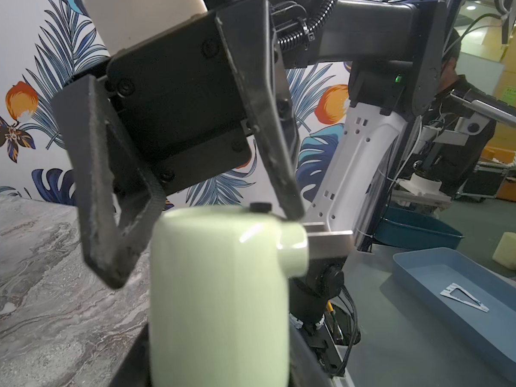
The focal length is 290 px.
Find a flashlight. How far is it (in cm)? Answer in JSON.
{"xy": [217, 312], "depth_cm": 6.4}
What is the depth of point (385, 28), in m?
0.309
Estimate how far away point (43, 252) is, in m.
0.513
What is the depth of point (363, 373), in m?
0.418
